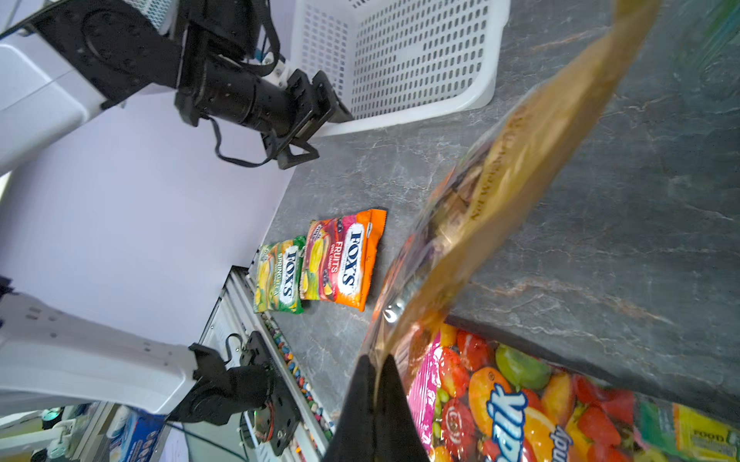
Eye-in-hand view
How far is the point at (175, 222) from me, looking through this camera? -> 21.9 in or so.
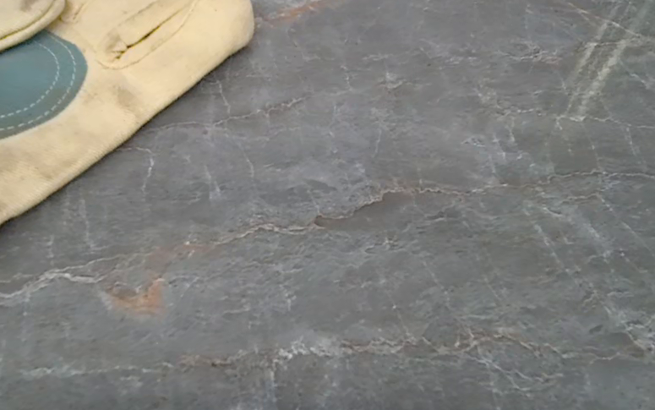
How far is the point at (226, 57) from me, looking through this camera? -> 9.6 in or so.
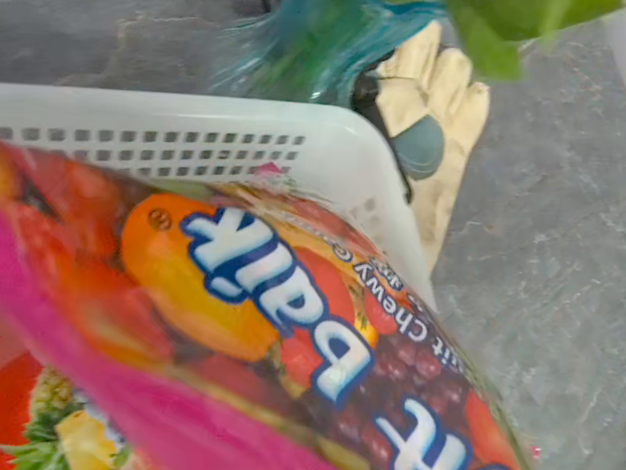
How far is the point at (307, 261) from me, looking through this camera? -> 6.2 in or so.
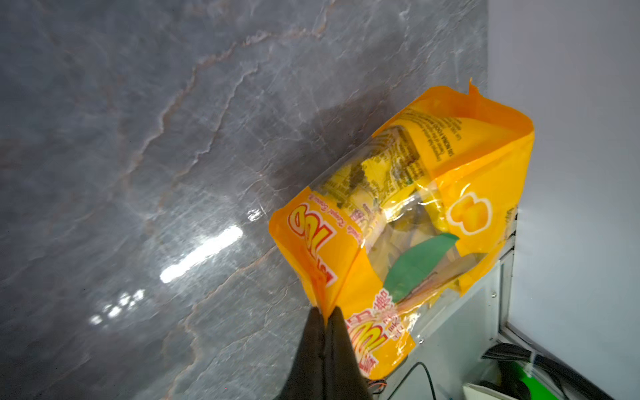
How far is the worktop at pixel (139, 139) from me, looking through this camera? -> 4.3 in or so.
